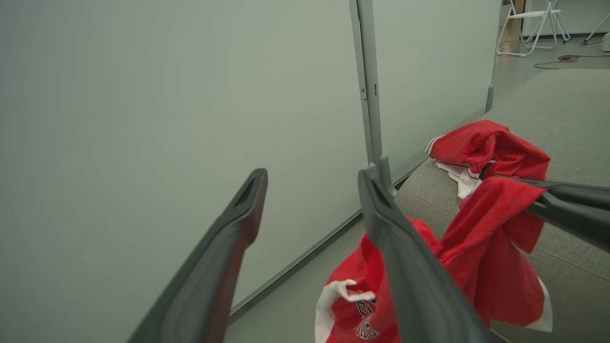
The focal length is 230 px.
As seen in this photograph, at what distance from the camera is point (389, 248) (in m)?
0.07

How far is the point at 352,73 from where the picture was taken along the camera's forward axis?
66.5 cm

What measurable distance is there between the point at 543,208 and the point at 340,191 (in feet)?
2.11

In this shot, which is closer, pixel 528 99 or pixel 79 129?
pixel 79 129

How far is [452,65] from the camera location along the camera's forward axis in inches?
37.50

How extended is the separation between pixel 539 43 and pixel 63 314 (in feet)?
15.61

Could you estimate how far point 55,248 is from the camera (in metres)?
0.37

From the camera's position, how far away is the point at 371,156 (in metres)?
0.82

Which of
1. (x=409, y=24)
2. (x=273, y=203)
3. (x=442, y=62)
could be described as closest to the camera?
(x=273, y=203)

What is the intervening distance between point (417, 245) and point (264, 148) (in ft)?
1.69

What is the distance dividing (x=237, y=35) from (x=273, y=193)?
0.37 meters

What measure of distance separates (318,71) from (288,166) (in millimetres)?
258

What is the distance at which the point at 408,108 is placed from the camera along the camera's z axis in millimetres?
861

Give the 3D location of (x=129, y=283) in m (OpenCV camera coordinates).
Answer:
(-0.361, 0.248, 0.460)

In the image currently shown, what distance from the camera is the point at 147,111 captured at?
39.7 cm

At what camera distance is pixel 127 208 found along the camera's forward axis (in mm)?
424

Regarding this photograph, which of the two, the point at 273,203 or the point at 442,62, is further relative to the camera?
the point at 442,62

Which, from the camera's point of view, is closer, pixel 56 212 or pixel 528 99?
pixel 56 212

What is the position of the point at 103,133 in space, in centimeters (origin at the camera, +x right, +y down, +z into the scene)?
(-33.0, -4.9, 36.9)

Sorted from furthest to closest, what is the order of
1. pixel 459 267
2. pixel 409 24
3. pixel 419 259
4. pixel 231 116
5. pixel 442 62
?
pixel 442 62
pixel 409 24
pixel 231 116
pixel 459 267
pixel 419 259

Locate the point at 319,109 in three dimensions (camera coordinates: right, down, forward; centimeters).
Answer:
(3.8, -14.6, 62.8)

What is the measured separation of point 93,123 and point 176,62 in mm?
165

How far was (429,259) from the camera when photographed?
6.4 centimetres
